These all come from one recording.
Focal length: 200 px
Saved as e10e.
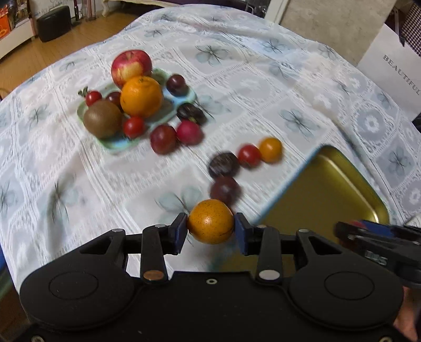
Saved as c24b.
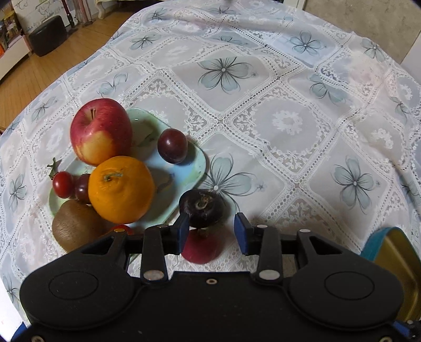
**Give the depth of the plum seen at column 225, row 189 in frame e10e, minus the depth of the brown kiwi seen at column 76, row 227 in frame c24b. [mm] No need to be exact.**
72 mm

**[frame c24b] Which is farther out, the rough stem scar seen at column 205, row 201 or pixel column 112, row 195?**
the rough stem scar seen at column 205, row 201

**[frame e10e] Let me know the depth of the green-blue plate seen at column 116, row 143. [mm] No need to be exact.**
261 mm

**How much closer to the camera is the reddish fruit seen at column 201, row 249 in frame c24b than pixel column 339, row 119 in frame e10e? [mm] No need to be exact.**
186 mm

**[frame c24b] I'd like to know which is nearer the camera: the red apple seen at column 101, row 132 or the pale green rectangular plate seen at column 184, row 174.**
the red apple

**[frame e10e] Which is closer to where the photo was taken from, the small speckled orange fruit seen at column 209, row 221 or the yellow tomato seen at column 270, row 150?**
the small speckled orange fruit

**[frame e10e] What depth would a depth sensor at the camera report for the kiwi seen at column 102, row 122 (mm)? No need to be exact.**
235 mm

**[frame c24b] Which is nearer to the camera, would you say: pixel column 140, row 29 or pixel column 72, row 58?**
pixel column 140, row 29

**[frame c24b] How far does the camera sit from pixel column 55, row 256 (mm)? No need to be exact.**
166 mm

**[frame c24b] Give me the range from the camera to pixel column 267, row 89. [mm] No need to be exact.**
268 mm

